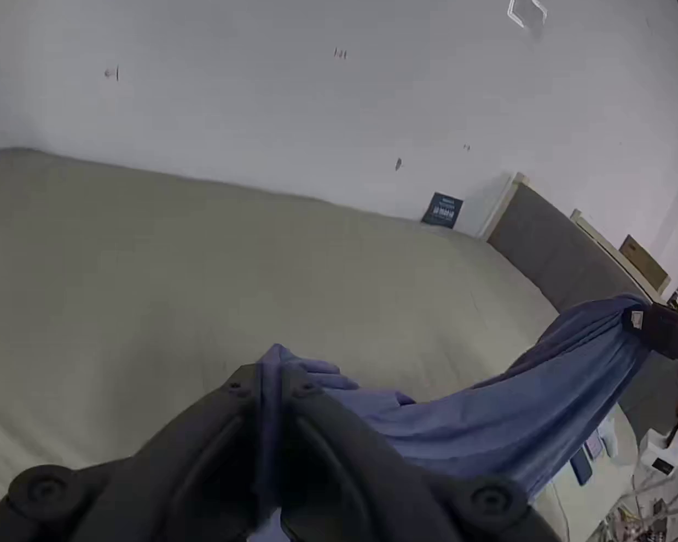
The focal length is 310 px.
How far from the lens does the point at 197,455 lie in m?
0.062

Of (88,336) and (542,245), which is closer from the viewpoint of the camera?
(88,336)

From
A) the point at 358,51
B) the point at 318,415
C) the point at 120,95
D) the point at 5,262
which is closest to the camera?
the point at 318,415

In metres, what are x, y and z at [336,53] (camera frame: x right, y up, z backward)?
(0.020, 0.626, -0.758)

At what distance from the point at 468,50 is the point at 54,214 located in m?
1.321

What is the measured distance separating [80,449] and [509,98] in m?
1.552

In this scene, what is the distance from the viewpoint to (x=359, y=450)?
70mm

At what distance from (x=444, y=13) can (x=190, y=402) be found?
1.208 metres

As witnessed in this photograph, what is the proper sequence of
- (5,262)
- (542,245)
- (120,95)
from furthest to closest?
(542,245), (120,95), (5,262)

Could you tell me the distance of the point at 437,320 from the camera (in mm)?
732

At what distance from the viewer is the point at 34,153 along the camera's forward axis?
0.566 meters

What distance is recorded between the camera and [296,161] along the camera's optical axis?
0.946 m

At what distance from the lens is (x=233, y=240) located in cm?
66.3

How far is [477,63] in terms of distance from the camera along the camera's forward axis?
89.6 centimetres

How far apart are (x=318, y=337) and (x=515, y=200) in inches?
45.27

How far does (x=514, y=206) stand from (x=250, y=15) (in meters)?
1.240

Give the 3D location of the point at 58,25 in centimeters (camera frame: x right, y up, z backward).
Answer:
(-73.4, 67.4, -40.7)

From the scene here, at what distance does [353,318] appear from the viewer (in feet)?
2.035

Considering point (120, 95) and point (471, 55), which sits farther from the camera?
point (471, 55)

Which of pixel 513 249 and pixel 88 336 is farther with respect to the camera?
pixel 513 249

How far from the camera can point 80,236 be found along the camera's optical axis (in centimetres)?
45.6

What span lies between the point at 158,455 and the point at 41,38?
3.569 ft

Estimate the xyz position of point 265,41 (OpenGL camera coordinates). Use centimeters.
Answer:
(-17.3, 62.6, -67.6)
